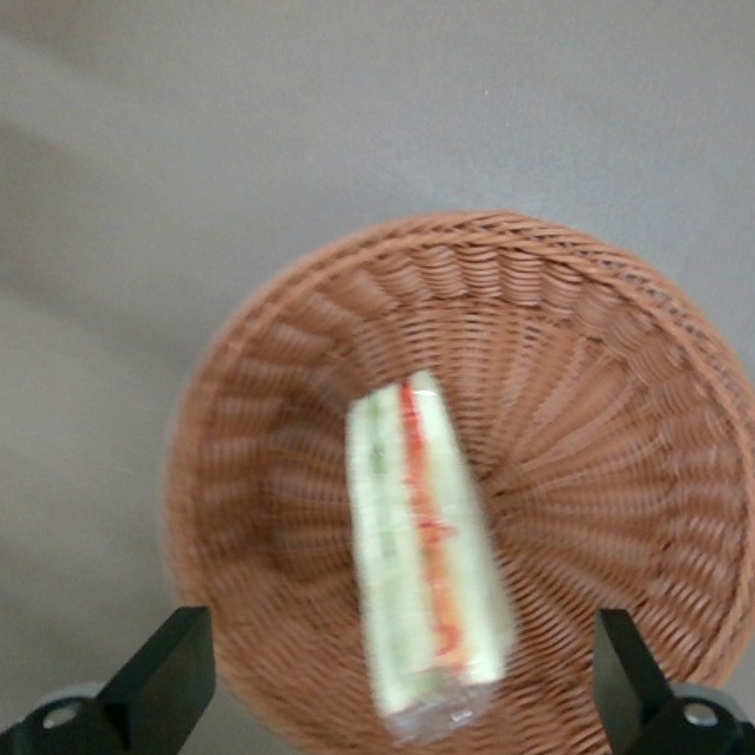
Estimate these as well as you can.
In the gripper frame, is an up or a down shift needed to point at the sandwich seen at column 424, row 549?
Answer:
The gripper should go down.
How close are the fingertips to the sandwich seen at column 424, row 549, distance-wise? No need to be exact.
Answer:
11 cm in a straight line.
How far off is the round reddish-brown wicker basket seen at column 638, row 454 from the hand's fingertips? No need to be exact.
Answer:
I'd put it at 21 cm.
